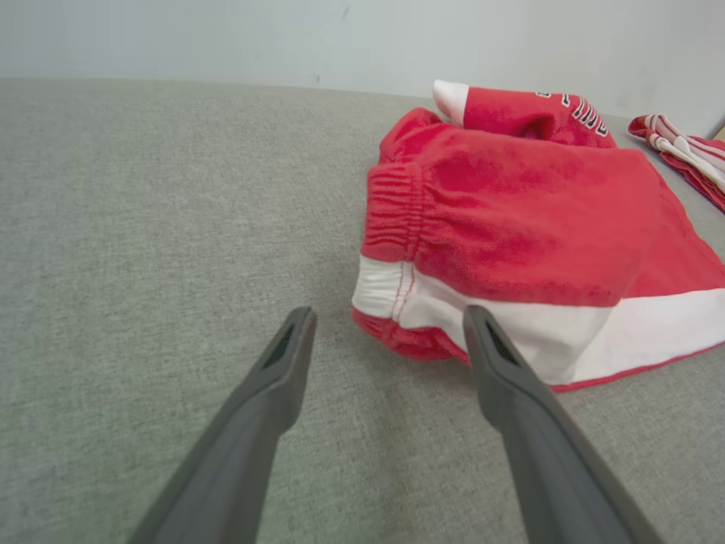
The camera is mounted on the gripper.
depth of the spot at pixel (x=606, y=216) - 14.6 centimetres
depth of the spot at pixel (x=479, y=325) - 9.0 centimetres
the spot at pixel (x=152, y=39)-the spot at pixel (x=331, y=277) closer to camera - the spot at pixel (x=331, y=277)
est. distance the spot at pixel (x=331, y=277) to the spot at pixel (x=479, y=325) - 7.8 centimetres
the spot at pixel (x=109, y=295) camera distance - 13.4 centimetres
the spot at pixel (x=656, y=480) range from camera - 13.7 centimetres
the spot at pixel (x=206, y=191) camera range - 17.7 centimetres
